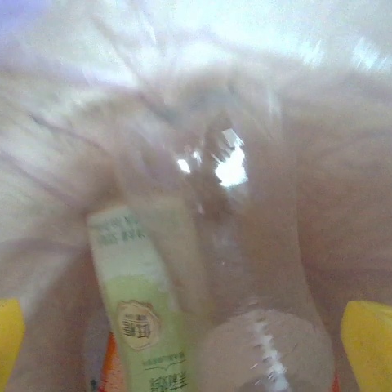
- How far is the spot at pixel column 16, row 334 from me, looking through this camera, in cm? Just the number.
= 9.2
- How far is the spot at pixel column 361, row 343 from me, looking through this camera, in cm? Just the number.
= 9.0
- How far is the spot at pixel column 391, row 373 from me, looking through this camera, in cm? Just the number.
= 7.6
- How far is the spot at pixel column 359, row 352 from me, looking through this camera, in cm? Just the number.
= 9.1
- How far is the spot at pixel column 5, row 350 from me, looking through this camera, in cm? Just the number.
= 8.7
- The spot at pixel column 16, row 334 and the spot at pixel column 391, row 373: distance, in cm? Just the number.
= 10.0
